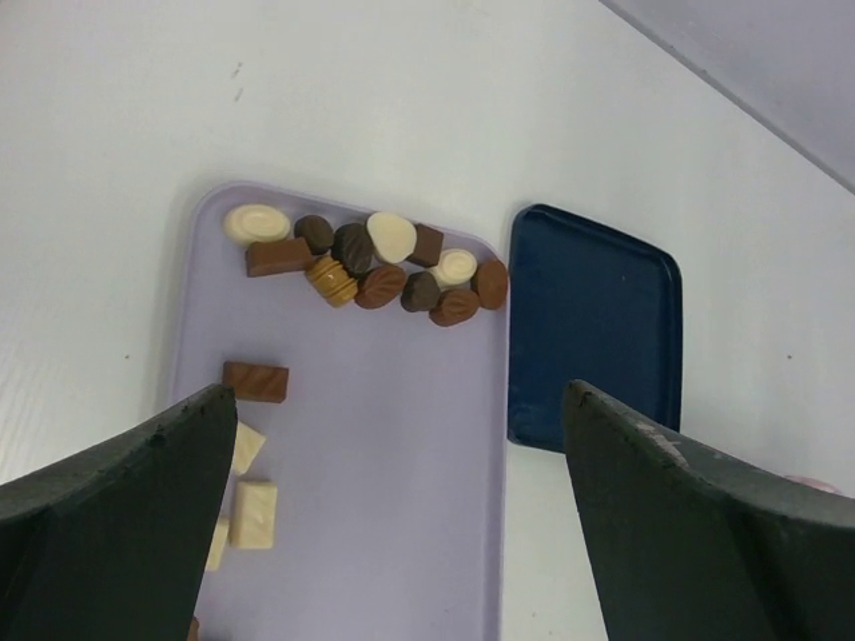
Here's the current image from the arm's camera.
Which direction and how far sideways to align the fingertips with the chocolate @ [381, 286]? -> 12 mm to the left
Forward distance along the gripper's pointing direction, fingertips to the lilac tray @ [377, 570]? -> ~25 mm
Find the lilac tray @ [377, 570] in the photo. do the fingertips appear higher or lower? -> higher
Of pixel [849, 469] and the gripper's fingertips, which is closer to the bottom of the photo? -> pixel [849, 469]
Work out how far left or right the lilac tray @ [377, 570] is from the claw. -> 15 mm to the left
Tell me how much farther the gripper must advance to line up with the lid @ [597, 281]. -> ~247 mm
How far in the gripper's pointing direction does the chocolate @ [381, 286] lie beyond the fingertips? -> ~166 mm
